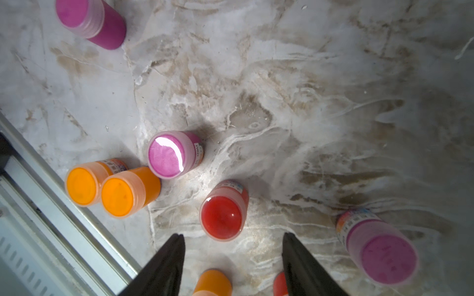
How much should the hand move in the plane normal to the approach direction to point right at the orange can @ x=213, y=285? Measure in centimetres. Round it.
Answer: left 2, then down 7
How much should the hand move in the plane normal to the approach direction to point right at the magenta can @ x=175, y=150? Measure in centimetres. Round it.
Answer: left 4, then up 3
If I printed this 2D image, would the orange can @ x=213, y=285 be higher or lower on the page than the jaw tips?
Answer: lower
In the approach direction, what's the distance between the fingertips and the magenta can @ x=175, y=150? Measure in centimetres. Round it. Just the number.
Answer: 4
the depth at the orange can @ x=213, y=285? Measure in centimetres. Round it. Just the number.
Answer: 14
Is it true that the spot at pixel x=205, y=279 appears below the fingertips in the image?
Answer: yes
